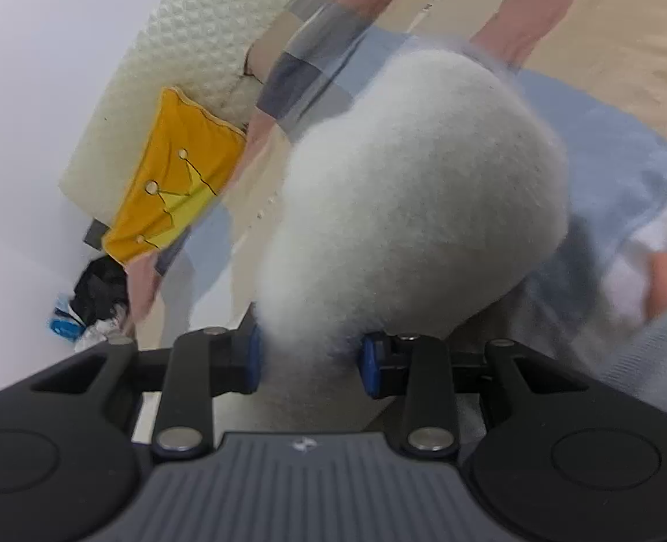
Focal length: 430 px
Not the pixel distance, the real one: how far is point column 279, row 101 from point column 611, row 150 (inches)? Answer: 34.1 inches
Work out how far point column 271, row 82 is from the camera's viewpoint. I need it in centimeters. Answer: 100.0 centimeters
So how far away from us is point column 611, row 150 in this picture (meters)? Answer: 0.269 meters
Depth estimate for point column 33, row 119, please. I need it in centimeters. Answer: 127.4 centimeters
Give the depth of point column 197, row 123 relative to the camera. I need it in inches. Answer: 47.5 inches
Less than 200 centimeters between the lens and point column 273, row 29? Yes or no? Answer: yes
